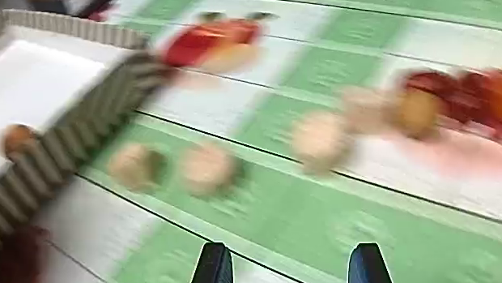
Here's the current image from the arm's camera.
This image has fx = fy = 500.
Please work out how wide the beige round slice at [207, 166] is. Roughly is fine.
29 mm

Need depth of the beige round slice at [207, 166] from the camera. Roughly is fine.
250 mm

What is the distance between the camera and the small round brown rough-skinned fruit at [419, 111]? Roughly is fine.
240 mm

